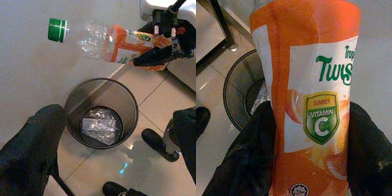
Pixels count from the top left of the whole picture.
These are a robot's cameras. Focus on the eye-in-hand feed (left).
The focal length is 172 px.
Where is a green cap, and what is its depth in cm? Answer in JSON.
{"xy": [57, 29], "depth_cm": 21.6}
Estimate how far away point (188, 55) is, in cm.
23.1
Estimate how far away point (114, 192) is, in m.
0.673
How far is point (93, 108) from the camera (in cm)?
78.0
